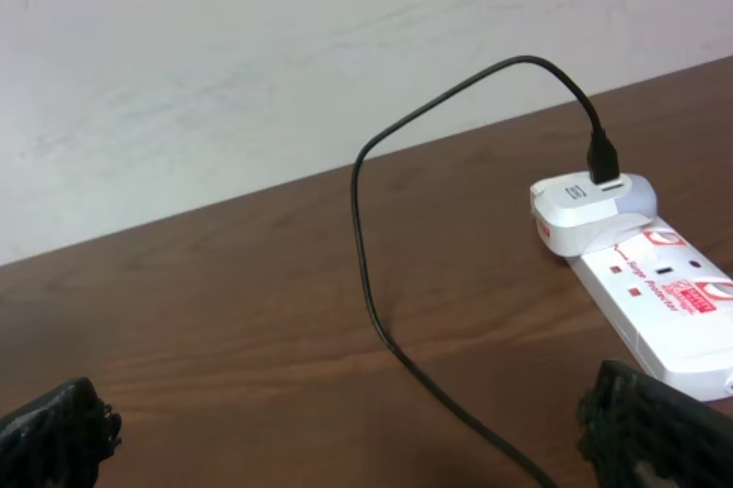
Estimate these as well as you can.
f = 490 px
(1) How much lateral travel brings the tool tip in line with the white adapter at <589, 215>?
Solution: Best guess: 15.7 cm right.
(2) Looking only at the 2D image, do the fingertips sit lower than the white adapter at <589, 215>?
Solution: Yes.
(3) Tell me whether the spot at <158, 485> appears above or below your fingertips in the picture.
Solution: In the picture, the spot at <158, 485> is below the fingertips.
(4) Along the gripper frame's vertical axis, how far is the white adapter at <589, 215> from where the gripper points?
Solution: Shift 4.2 cm down.
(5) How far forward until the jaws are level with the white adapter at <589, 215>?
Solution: 20.9 cm along the approach axis.
